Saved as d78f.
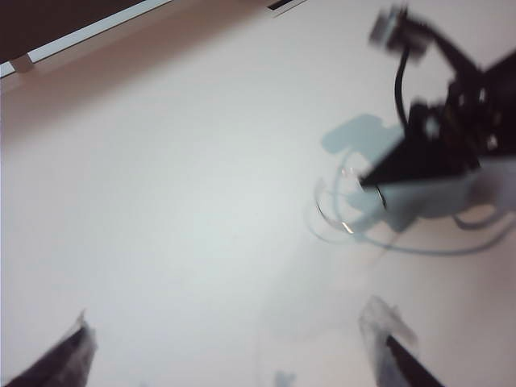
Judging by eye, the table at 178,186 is 14.0 inches from the camera.
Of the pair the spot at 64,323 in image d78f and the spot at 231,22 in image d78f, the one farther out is the spot at 231,22 in image d78f.
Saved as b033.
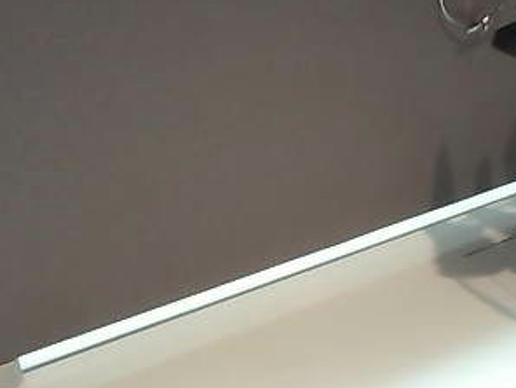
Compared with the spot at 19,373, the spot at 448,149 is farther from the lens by 3.4 inches.
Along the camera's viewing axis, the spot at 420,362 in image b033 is 18.8 inches out.
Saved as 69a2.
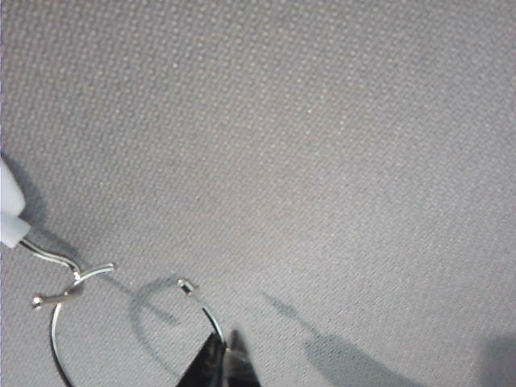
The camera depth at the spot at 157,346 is 5.8 inches.
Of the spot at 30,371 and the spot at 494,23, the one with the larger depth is the spot at 30,371.
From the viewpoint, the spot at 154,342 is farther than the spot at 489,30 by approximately 1.2 inches.
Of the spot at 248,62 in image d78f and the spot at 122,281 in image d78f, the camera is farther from the spot at 248,62 in image d78f.
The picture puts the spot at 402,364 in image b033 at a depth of 18.8 inches.
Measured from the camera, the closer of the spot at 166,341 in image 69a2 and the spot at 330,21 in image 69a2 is the spot at 330,21 in image 69a2.
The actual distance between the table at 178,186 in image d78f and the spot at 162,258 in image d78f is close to 3.1 inches.
